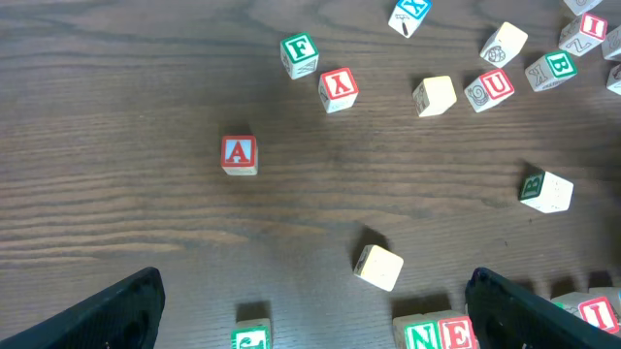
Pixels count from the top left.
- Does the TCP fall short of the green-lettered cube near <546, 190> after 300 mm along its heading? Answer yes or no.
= No.
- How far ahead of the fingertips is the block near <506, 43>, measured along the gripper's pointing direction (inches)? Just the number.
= 11.8
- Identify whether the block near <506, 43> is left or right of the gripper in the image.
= right
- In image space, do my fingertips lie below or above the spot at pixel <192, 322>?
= Above.
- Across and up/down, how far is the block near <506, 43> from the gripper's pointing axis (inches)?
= right 8.3, then up 2.0
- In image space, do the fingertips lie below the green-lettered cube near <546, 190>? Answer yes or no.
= Yes.
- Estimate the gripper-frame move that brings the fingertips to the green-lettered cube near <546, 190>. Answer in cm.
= right 22.8, then down 7.5, then forward 19.5
